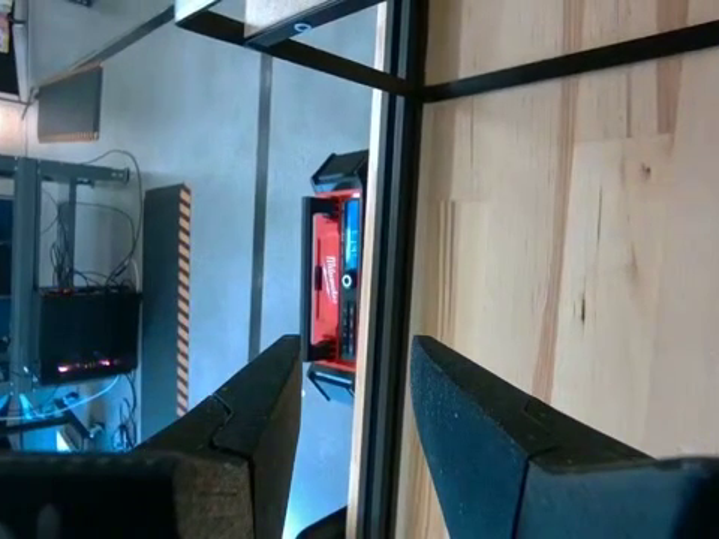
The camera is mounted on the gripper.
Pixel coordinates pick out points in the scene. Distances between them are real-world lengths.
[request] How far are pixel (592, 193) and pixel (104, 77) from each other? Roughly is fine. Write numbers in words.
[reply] Three hundred fifty-five centimetres
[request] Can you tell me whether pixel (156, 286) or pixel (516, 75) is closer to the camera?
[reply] Pixel (516, 75)
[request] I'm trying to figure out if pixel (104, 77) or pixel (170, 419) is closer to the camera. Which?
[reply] Pixel (170, 419)
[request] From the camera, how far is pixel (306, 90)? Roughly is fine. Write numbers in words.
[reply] One hundred seventy-two centimetres
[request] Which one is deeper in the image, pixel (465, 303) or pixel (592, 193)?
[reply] Pixel (465, 303)
